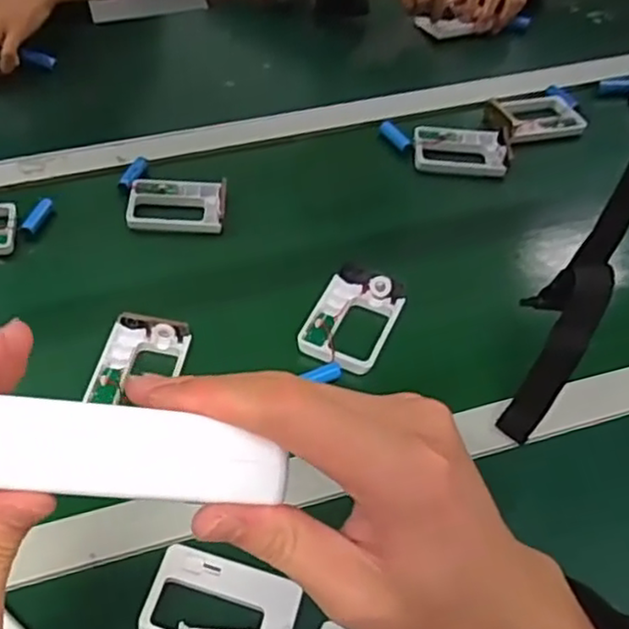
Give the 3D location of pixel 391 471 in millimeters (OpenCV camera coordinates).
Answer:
(20, 44, 186)

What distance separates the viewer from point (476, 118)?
91.8 centimetres

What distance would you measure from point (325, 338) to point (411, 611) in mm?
410

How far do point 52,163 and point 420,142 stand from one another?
415 mm

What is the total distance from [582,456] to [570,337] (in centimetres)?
21.1

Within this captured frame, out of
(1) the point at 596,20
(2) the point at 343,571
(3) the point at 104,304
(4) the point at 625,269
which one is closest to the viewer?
(2) the point at 343,571

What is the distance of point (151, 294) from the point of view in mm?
662

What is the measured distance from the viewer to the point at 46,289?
63.4cm

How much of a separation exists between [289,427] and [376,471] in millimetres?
27

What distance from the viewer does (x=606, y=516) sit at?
62.4cm

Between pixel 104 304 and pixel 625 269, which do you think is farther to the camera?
pixel 625 269

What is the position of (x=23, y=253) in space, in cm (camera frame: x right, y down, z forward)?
(-28.7, -5.9, 64.6)

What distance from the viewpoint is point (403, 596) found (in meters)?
0.19

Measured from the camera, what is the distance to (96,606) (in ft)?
1.31

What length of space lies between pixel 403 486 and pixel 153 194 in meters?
0.59

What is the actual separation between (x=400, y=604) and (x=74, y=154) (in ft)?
2.23

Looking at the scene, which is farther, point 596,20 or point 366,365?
point 596,20

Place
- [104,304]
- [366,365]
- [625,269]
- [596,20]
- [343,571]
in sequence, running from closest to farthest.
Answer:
1. [343,571]
2. [366,365]
3. [104,304]
4. [625,269]
5. [596,20]

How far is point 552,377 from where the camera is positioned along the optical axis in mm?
488

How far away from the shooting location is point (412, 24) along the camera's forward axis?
41.36 inches

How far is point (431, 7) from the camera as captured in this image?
3.264 feet

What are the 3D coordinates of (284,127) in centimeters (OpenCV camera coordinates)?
(-4.1, -21.1, 83.2)

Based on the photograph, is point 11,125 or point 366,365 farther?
point 11,125
